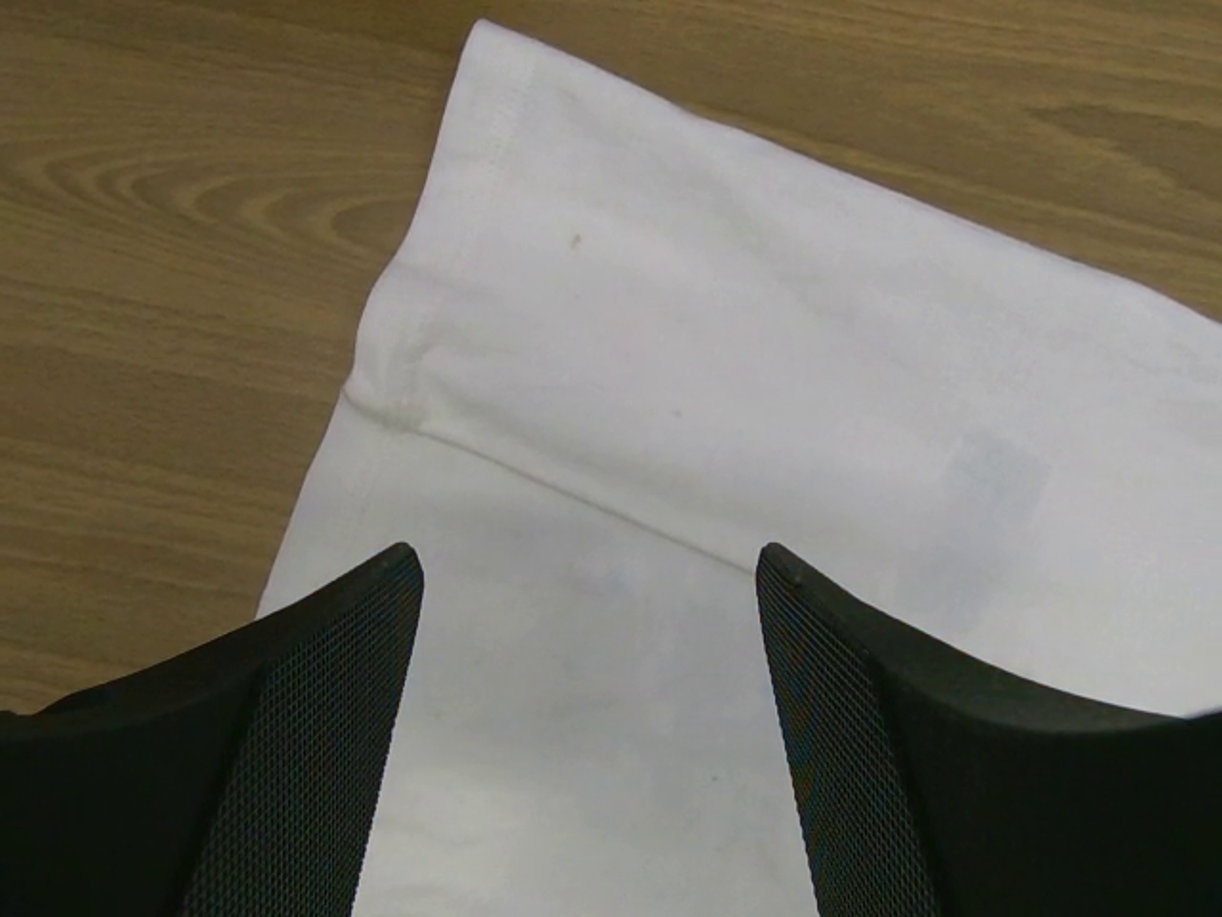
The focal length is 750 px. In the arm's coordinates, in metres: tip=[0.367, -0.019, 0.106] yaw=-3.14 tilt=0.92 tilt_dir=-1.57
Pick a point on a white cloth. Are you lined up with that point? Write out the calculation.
White cloth: at (659, 344)
Going straight down, the gripper lands at: (593, 539)
Error right in the picture ≈ 0.021 m
Error up in the picture ≈ 0.061 m
Picture right, in the arm's axes = (cos(yaw), sin(yaw)) = (cos(-3.14), sin(-3.14)) = (-1.000, -0.002)
Picture up, in the arm's axes = (-sin(yaw), cos(yaw)) = (0.002, -1.000)
Move = error right · picture right + error up · picture up = 0.021 · (-1.000, -0.002) + 0.061 · (0.002, -1.000) = (-0.021, -0.061) m
Target = tip + move = (0.367, -0.019) + (-0.021, -0.061) = (0.346, -0.080) m
Distance to move = √((-0.021)² + (-0.061)²) = 0.065 m
Lined up (within 0.02 m)? 0.065 ≥ 0.02, so no
